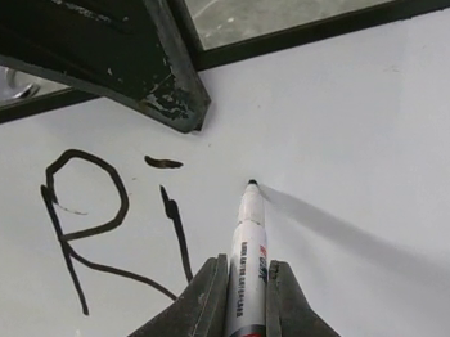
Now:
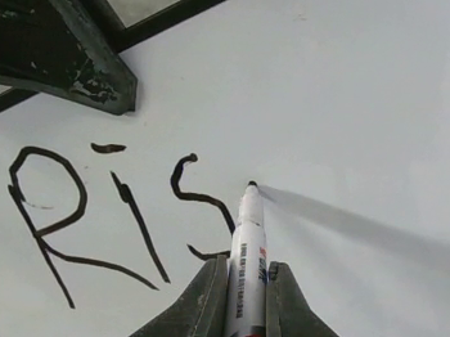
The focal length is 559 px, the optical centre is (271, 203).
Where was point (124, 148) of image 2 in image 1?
[180, 165]
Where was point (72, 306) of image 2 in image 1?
[86, 313]
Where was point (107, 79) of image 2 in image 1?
[184, 96]
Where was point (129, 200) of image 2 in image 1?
[174, 216]
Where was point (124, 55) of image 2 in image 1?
[202, 76]
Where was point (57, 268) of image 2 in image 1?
[78, 274]
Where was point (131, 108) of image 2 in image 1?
[198, 128]
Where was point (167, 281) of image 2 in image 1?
hidden
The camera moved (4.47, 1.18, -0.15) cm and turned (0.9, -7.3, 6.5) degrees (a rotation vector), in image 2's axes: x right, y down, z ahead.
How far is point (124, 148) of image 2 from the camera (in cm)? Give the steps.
In image 1: (180, 165)
Lens distortion: small
Corrected for the turn = (180, 165) rotated by (-0.9, 7.3, -6.5) degrees = (249, 181)
Shift in x = 249 − 124 = 125 px
Pixels from centre = 249 − 271 = -22 px
Depth = (focal length × move right − pixels from centre × move ahead) ÷ shift = (559 × 4.47 − (-22) × (-0.15)) ÷ 125 = (2498.73 − 3.3) ÷ 125 = 2495.43 ÷ 125 = 20.0 cm
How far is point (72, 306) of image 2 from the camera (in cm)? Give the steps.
In image 1: (86, 313)
Lens distortion: small
Corrected for the turn = (86, 313) rotated by (-0.9, 7.3, -6.5) degrees = (175, 334)
Shift in x = 175 − 72 = 103 px
Pixels from centre = 175 − 271 = -96 px
Depth = (focal length × move right − pixels from centre × move ahead) ÷ shift = (559 × 4.47 − (-96) × (-0.15)) ÷ 103 = (2498.73 − 14.4) ÷ 103 = 2484.33 ÷ 103 = 24.1 cm
